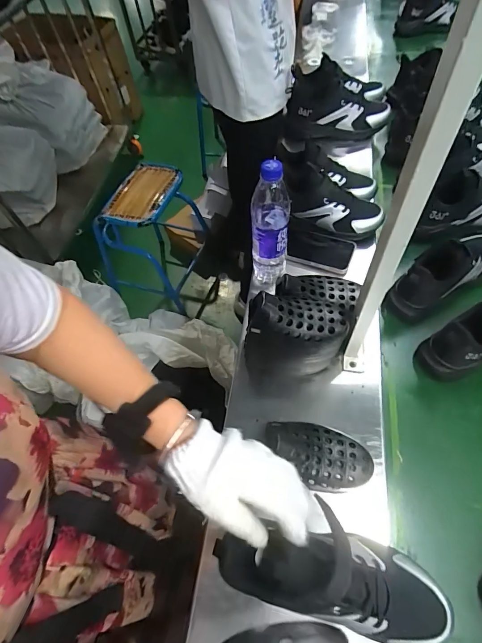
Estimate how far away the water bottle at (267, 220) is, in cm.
61.5
